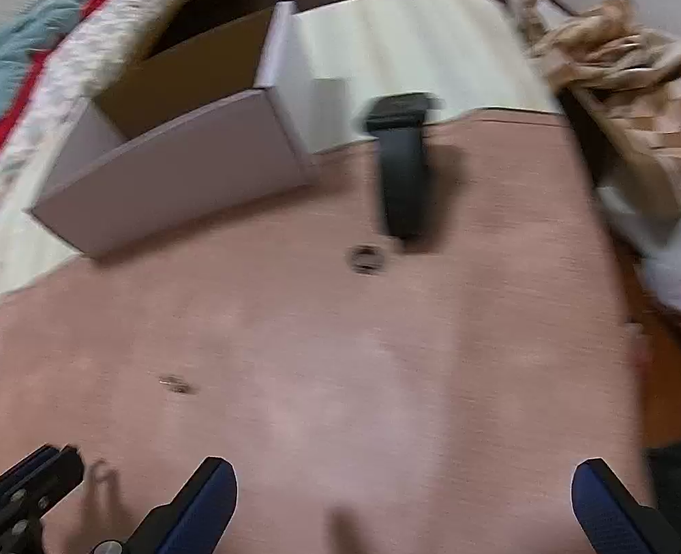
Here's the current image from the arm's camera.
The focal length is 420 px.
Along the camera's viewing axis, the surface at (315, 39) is 34 cm out.
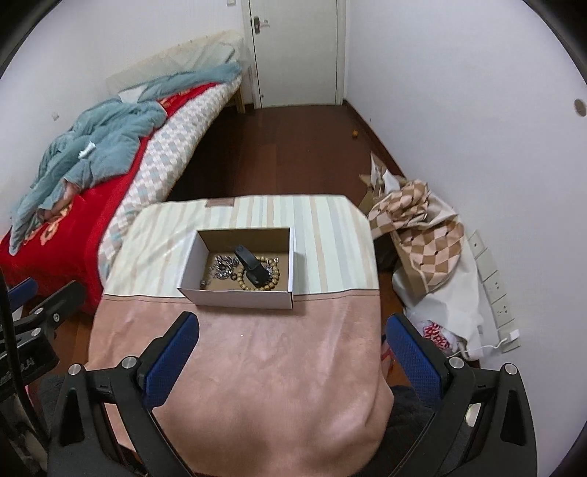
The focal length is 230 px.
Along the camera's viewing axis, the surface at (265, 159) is 143 cm out.
